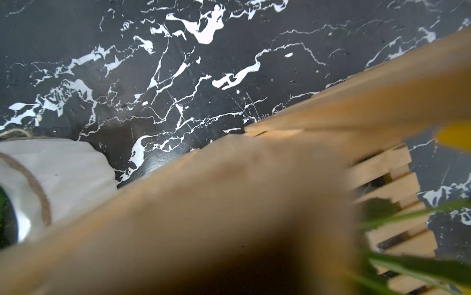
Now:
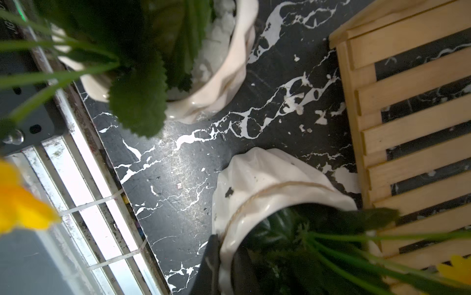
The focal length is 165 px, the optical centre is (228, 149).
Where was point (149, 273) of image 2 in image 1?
out of view
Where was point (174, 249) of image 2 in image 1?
out of view
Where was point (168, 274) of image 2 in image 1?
out of view
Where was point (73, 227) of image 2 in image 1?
out of view
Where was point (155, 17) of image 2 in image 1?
out of view
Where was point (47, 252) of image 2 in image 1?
out of view
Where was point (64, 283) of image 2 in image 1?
out of view
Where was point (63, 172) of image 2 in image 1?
out of view
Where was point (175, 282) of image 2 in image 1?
out of view
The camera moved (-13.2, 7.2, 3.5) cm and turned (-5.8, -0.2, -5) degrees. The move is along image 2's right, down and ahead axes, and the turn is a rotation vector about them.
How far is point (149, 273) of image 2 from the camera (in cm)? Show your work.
Match in image 1: out of view, so can't triangulate
Estimated depth: about 18.0 cm
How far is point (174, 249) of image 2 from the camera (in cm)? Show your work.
Match in image 1: out of view, so can't triangulate
Estimated depth: about 17.5 cm
